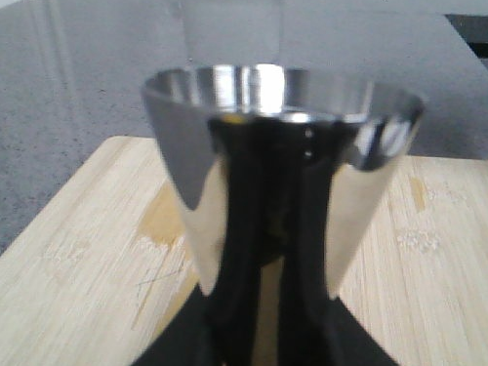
**Gripper-to-jigger located at column 279, row 155 alignment offset, please. Use a full sentence.**
For a straight-on approach to the jigger located at column 279, row 155, shift the end effector 2 millimetres to the right and 53 millimetres up.

